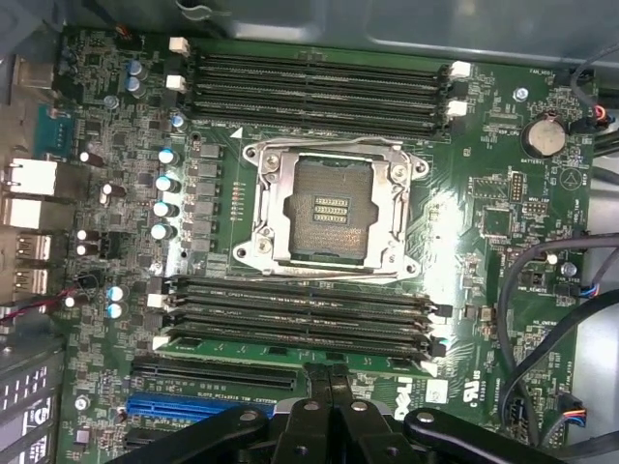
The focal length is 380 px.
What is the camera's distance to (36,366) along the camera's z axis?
0.19 metres

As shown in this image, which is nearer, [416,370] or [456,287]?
[416,370]

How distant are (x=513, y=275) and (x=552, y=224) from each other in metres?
0.04

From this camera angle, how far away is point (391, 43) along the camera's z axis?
0.20m

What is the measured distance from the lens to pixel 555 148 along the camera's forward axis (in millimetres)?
206

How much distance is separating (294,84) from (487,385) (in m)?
0.20

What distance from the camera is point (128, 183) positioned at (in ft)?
0.70

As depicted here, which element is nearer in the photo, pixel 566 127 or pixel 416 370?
pixel 416 370

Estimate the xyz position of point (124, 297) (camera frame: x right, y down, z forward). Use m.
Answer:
(-0.102, 0.034, 0.209)

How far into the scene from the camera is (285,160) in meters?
0.20

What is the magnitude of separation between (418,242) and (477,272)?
3.7 cm

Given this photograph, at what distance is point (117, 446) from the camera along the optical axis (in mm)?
213

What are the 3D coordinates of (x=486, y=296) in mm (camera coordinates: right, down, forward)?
(98, 33, 210)

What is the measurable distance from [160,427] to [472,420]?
175mm

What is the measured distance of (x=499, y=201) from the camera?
0.691ft

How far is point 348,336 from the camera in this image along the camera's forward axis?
209mm

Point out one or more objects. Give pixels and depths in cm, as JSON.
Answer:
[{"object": "processor socket", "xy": [329, 207], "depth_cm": 20.9}, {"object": "green strip", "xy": [295, 354], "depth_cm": 19.5}]
